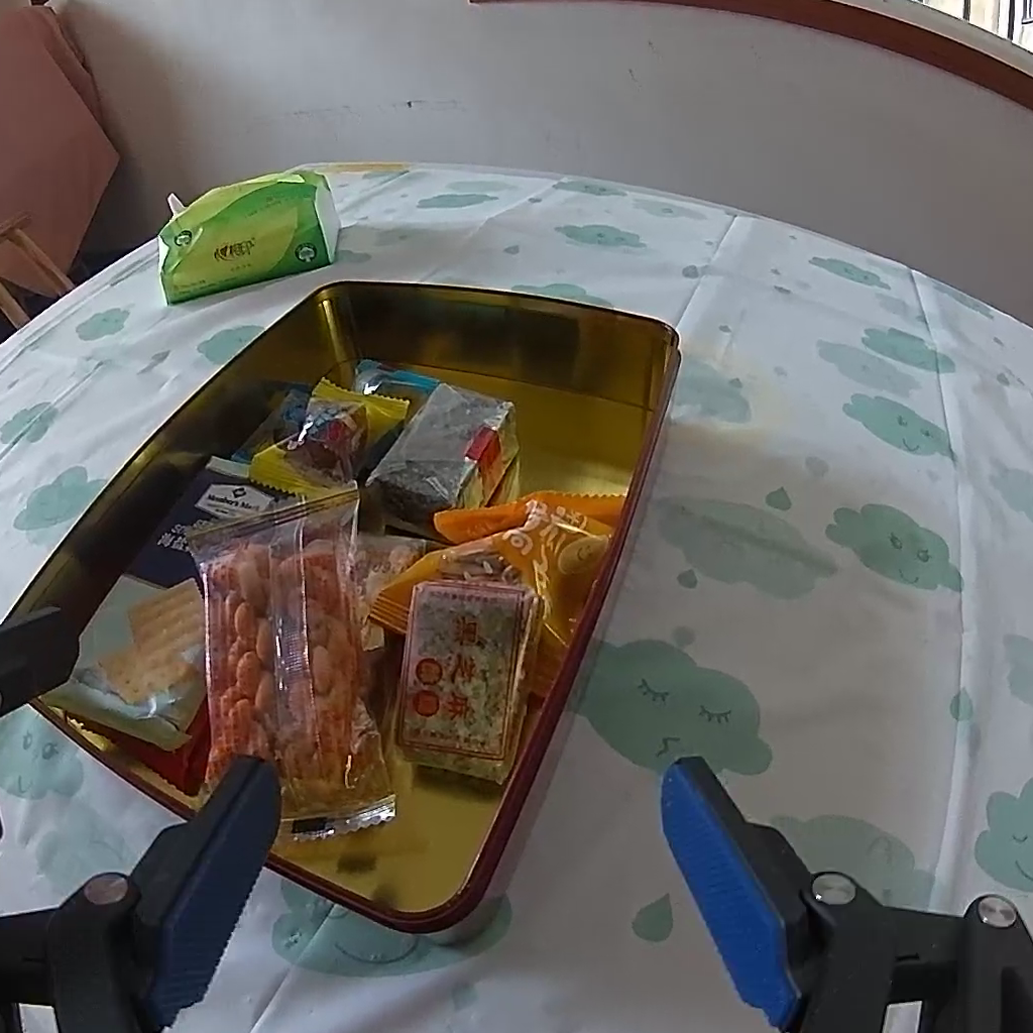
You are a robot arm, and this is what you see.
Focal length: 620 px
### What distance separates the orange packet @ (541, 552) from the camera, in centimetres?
18.2

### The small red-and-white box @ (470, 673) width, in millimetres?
33

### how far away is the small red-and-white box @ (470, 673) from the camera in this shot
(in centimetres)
16.2

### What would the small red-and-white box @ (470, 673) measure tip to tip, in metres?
0.053

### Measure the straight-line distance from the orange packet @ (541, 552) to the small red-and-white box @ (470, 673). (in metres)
0.044

